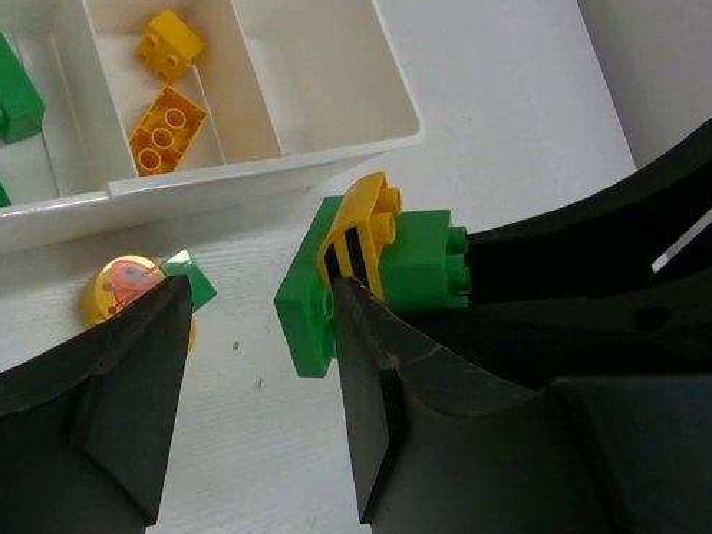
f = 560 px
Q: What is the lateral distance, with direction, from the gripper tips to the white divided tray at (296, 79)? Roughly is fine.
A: Around 1 centimeter to the right.
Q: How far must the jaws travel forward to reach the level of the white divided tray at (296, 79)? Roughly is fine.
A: 26 centimeters from the fingertips.
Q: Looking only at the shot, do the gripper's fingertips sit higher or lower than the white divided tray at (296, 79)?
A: The gripper's fingertips are lower in the shot.
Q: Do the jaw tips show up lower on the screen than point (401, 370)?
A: No.
